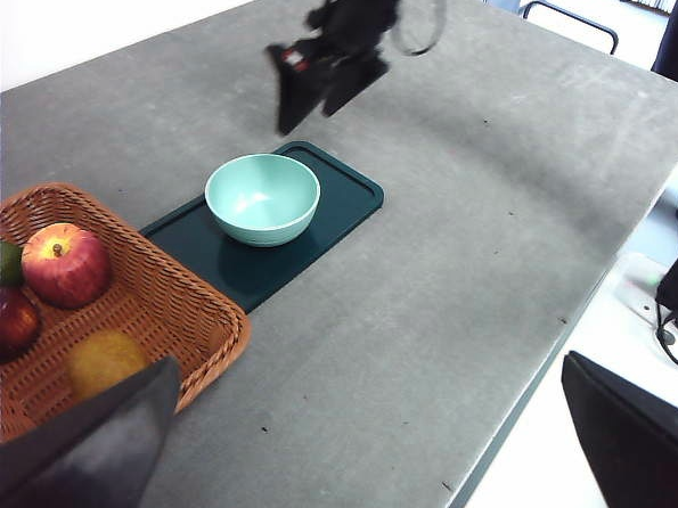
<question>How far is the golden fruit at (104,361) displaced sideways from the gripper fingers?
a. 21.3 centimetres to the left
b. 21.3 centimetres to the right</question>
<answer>a. 21.3 centimetres to the left</answer>
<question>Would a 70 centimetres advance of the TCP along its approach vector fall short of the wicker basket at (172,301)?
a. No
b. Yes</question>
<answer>a. No</answer>
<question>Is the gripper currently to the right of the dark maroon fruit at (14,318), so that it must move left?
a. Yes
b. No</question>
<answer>a. Yes</answer>
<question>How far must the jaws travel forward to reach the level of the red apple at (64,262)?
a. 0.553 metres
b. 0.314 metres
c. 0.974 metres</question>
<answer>b. 0.314 metres</answer>
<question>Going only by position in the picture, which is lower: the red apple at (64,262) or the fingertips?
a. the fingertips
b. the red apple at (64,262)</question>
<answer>a. the fingertips</answer>
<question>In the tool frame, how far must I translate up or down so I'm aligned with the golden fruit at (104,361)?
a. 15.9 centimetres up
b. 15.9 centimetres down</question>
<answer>b. 15.9 centimetres down</answer>
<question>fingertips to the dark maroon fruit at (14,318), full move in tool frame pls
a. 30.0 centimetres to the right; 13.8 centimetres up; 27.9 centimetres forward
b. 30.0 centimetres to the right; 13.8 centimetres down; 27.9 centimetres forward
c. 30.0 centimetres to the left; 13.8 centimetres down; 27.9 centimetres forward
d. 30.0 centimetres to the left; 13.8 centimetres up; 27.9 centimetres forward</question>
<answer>c. 30.0 centimetres to the left; 13.8 centimetres down; 27.9 centimetres forward</answer>
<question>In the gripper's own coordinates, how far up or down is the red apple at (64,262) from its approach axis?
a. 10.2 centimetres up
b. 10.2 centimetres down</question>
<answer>b. 10.2 centimetres down</answer>
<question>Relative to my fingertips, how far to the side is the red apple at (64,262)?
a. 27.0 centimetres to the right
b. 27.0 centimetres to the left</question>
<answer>b. 27.0 centimetres to the left</answer>
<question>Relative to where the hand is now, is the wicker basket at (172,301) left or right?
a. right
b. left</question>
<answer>b. left</answer>
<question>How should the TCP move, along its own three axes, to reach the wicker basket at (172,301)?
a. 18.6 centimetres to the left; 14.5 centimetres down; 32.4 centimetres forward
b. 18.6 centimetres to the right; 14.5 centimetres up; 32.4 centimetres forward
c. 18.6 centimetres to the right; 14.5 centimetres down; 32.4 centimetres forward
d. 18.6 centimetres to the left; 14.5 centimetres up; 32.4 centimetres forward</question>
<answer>a. 18.6 centimetres to the left; 14.5 centimetres down; 32.4 centimetres forward</answer>
